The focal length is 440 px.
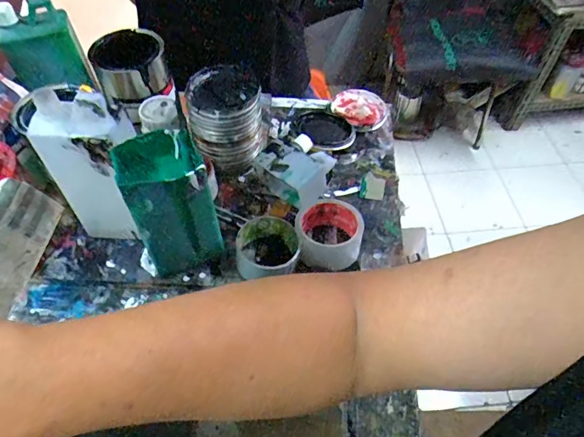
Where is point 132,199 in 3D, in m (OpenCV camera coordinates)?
(-0.166, -0.019, 0.462)

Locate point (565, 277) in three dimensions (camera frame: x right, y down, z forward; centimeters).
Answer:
(14.7, 3.2, 23.9)

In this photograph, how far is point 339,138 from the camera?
77.1 cm

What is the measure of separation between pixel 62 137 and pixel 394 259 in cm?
43.6

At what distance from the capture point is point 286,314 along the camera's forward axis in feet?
0.90

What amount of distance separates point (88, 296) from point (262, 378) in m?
0.41

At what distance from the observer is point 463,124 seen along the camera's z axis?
255.8cm

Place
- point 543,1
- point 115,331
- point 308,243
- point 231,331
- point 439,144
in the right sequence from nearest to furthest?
point 115,331 → point 231,331 → point 308,243 → point 543,1 → point 439,144

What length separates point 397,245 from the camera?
635mm

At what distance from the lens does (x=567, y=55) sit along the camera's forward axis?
1.86 m

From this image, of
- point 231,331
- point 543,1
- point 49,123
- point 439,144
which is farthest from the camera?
point 439,144

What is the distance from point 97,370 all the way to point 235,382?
0.08 m

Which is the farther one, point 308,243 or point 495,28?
point 495,28

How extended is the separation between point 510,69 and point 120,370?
2.23 meters

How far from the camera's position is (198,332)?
239mm

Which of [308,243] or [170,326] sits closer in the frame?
[170,326]

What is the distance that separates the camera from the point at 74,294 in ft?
1.92

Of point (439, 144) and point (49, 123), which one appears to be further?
point (439, 144)

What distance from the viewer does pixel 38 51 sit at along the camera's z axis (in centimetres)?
62.7

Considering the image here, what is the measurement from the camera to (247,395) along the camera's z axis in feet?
0.85

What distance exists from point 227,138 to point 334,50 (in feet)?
4.39

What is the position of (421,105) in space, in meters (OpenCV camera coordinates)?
(0.661, -0.580, 2.272)

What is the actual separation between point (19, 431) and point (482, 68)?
6.961 ft
